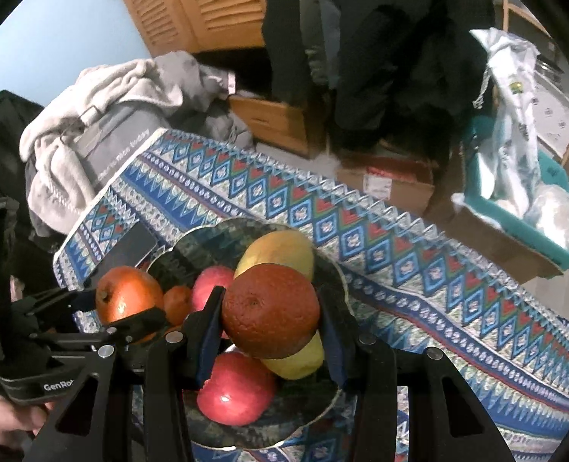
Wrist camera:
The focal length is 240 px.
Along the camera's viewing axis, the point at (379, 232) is 26.2 centimetres out.
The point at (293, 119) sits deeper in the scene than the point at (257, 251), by 49.5 centimetres.
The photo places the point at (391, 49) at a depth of 27.8 centimetres.
